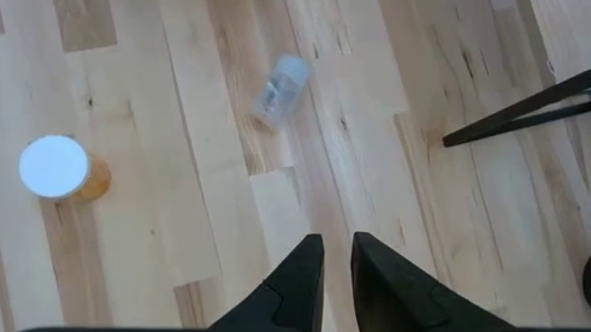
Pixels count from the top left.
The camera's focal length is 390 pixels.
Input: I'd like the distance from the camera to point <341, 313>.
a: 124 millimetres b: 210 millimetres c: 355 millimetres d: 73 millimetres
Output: c
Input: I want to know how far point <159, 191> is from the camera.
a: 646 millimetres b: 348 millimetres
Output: b
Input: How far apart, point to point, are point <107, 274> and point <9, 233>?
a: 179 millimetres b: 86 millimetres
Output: b
